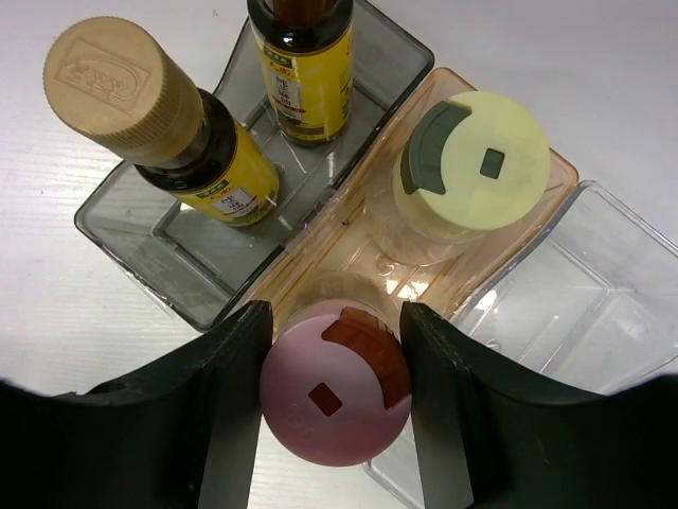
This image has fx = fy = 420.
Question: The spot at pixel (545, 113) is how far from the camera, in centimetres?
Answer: 24.6

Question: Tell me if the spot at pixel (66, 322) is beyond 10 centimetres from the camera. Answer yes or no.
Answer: Yes.

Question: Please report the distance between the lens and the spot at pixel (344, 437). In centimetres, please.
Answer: 11.4

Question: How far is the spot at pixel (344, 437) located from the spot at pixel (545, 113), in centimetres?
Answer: 22.4

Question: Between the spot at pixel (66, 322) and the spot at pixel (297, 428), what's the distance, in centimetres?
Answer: 19.3

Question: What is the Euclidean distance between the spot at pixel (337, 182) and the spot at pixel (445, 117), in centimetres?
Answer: 7.7

